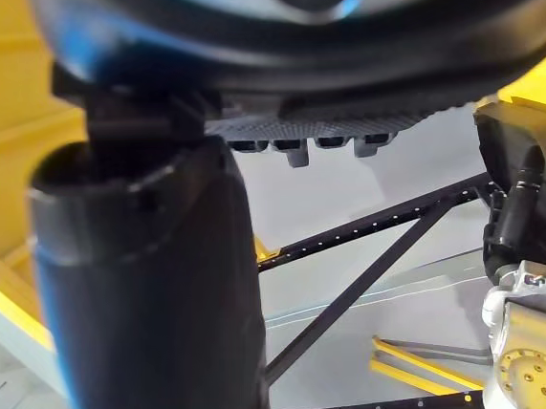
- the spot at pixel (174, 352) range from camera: 5.1 centimeters
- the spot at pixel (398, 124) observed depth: 7.6 centimeters
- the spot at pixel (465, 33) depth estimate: 4.9 centimeters
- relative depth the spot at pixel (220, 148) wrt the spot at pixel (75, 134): -14.5 centimeters
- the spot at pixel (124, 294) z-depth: 4.6 centimeters
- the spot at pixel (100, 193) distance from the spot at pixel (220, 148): 2.4 centimeters
